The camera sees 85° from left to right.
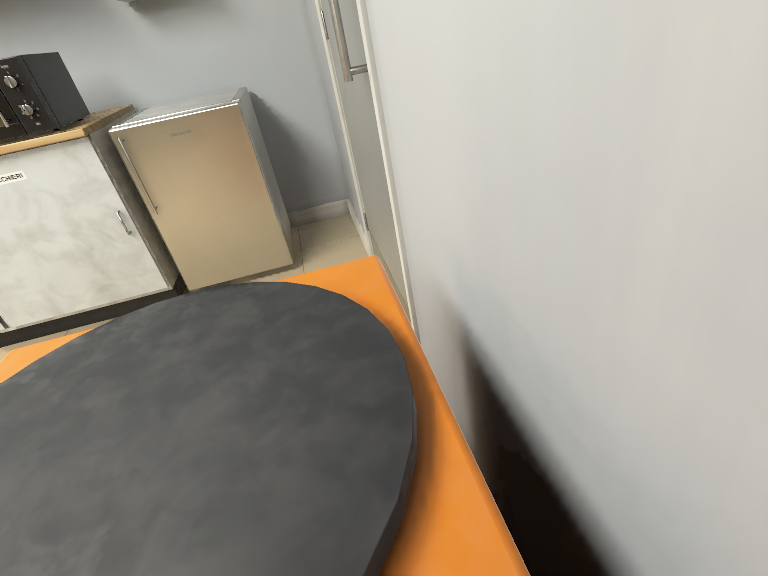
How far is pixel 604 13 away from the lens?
0.254 m

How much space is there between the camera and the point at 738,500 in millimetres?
252

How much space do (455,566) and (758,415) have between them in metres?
0.211

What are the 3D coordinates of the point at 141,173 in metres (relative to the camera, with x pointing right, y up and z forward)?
(-1.057, 0.499, 1.841)

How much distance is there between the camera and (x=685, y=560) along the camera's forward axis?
0.317 meters

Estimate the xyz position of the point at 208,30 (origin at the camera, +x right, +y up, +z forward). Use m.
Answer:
(-0.887, 1.302, 2.133)

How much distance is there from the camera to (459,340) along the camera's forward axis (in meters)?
0.826

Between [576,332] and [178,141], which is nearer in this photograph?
[576,332]

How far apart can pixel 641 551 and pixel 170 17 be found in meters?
2.639

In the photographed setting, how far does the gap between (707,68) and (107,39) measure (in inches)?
103.92

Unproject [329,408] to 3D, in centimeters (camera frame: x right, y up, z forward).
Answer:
(-5.2, -11.5, 40.3)

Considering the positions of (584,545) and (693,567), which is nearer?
(693,567)

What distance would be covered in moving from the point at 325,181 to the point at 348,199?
182mm

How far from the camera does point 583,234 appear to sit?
334 mm

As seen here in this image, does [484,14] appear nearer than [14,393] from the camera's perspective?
Yes

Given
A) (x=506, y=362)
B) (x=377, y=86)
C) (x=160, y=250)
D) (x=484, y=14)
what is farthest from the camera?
(x=160, y=250)

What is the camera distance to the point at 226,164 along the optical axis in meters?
1.898

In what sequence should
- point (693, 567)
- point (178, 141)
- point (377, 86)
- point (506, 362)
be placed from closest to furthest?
point (693, 567) < point (506, 362) < point (377, 86) < point (178, 141)

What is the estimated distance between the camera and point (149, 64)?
7.055 ft

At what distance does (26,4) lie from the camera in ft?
6.353

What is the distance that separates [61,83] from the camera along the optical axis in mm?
1767

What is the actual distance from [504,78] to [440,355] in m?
0.764

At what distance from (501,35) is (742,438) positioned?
0.352 metres
